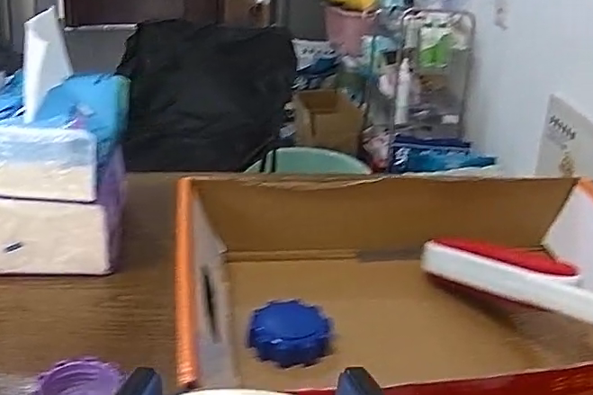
Q: Rotate the picture 270 degrees clockwise. Does the blue cap at x=290, y=332 end up above or below the purple cap at x=76, y=384? Format: JSON
A: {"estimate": "above"}
Q: Looking through the camera, which side of the purple cap at x=76, y=384 does the blue cap at x=290, y=332 sit on, right or left? Format: JSON
A: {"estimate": "right"}
Q: Pulling the red cardboard box at x=526, y=393 toward the side edge of the photo it's closest to: right or left? Format: JSON
A: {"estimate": "right"}
